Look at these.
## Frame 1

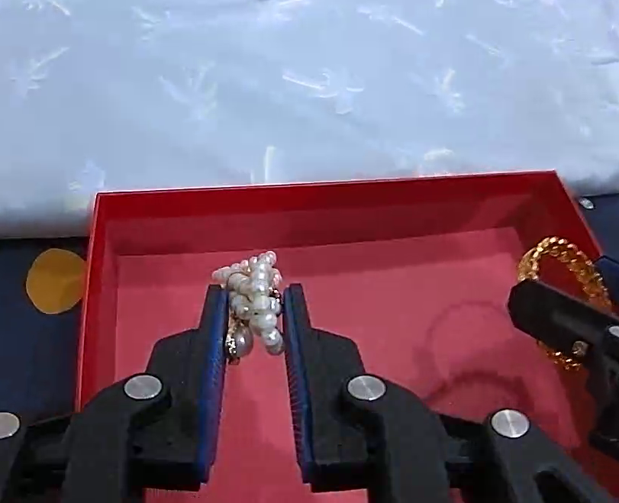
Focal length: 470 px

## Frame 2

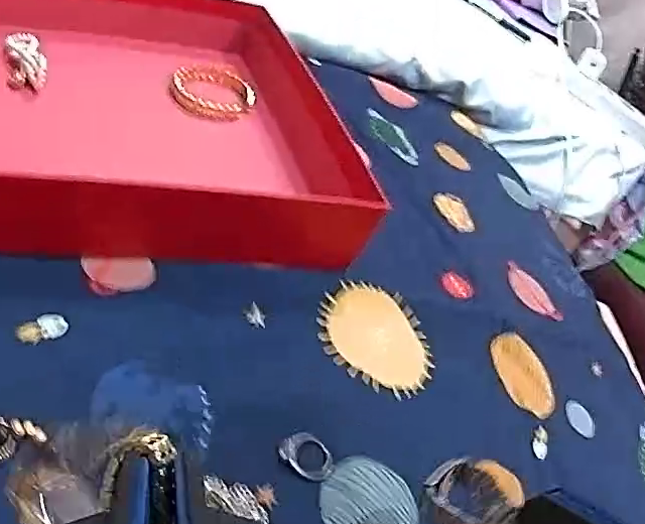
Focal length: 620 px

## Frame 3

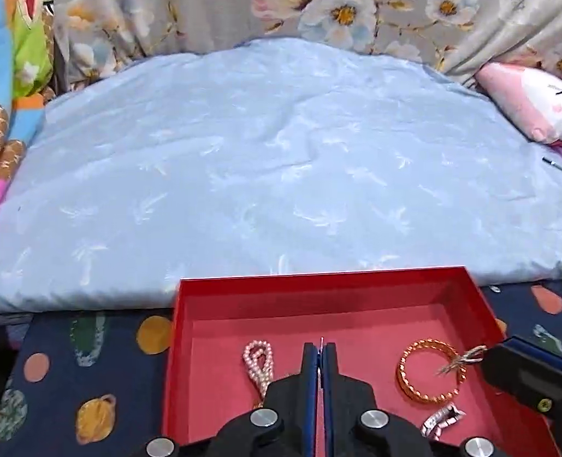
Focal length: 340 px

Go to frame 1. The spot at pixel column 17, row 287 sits 20.2 cm from the camera.
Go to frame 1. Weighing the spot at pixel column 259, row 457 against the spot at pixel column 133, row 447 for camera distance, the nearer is the spot at pixel column 133, row 447.
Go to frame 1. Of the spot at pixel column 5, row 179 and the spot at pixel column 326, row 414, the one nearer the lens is the spot at pixel column 326, row 414.
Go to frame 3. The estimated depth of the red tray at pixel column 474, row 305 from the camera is 23.9 cm.
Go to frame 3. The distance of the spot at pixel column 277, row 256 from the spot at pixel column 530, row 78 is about 93.0 cm.
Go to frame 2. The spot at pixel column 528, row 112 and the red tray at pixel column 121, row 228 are 54.0 cm apart.
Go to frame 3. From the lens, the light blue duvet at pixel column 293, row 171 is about 39.1 cm away.
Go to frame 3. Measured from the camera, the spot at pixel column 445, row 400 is 20.7 cm away.
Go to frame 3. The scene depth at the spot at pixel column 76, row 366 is 22.6 cm.
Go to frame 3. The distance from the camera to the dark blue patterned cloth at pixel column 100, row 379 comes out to 21.9 cm.
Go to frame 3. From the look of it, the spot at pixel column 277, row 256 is 28.3 cm from the camera.
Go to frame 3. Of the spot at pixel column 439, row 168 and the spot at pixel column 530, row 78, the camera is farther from the spot at pixel column 530, row 78.
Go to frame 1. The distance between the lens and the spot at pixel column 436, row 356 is 22.1 cm.
